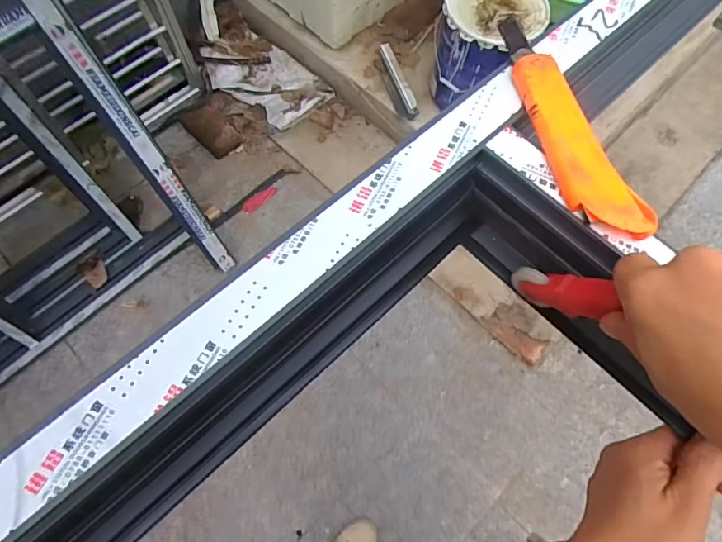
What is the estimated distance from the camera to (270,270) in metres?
0.271

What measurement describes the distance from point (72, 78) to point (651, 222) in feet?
3.751

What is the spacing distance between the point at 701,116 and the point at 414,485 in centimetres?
172.3

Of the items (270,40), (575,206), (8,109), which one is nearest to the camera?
(575,206)

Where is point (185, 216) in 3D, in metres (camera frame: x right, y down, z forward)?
(-0.482, -0.150, 1.300)

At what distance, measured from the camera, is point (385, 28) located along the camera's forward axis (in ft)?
5.685

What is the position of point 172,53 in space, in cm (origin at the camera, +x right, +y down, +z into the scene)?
(-66.6, -76.6, 167.1)

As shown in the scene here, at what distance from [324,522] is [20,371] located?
0.949 metres

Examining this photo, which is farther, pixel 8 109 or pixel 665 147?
pixel 665 147

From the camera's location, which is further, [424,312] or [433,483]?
[424,312]

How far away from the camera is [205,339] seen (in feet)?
0.823

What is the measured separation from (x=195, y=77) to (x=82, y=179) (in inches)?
26.53

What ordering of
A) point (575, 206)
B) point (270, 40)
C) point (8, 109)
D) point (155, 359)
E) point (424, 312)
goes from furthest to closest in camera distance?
point (270, 40)
point (424, 312)
point (8, 109)
point (575, 206)
point (155, 359)

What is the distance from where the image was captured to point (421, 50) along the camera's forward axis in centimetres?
173.0

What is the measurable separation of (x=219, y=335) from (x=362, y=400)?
3.835 feet

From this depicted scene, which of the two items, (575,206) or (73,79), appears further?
(73,79)

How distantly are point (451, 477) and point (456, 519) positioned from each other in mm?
100

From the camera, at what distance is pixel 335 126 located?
1708mm

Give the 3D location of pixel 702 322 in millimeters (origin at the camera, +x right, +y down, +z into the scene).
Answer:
(133, 20, 185)

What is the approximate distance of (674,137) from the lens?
175.1cm

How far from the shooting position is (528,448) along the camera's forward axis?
1329mm

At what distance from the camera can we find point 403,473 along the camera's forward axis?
1.301 metres

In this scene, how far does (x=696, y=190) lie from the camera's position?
1.705m
